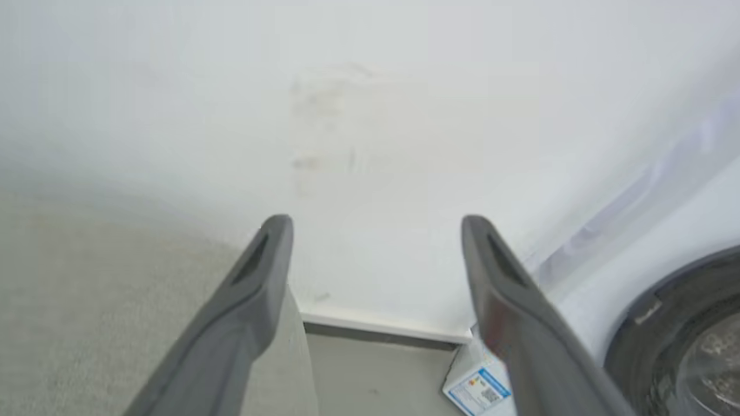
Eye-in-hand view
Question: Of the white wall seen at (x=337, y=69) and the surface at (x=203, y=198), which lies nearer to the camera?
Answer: Closer: the white wall seen at (x=337, y=69)

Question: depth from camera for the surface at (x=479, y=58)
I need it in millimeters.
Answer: Around 494 millimeters.

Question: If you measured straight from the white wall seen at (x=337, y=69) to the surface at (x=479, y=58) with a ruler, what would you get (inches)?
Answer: Just about 6.6 inches.

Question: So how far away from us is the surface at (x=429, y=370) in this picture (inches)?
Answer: The camera is 34.3 inches from the surface at (x=429, y=370).

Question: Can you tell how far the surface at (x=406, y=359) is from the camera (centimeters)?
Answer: 86.0 centimeters, roughly.

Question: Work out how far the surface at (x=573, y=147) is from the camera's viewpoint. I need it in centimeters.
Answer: That's 60.9 centimeters.

